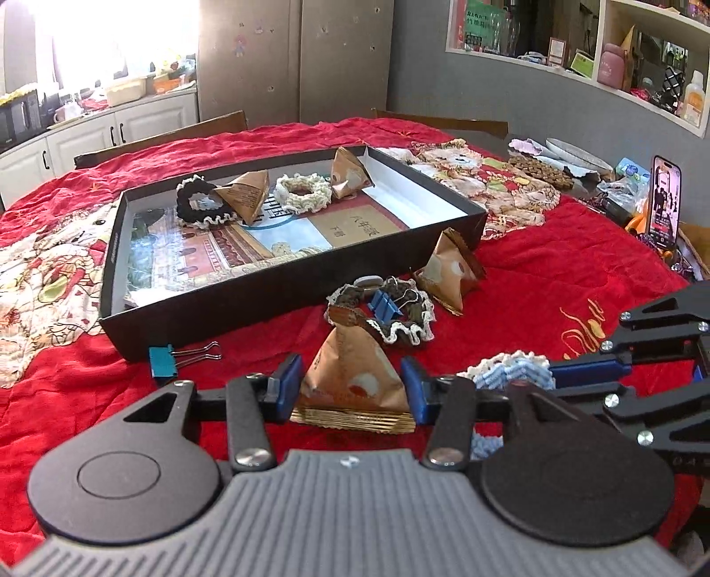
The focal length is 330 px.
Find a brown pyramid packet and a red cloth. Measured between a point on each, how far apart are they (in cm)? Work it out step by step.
Brown pyramid packet: pixel (349, 175), depth ~ 34.6 cm
Red cloth: pixel (575, 263), depth ~ 30.0 cm
Gap across the image ~ 26.5 cm
Depth gap = 34.6 - 30.0 = 4.6 cm
Total distance = sqrt(gap across the image**2 + depth gap**2) = sqrt(26.5**2 + 4.6**2) = 26.9 cm
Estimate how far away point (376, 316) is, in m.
0.227
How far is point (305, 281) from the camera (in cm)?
21.9
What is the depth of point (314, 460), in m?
0.057
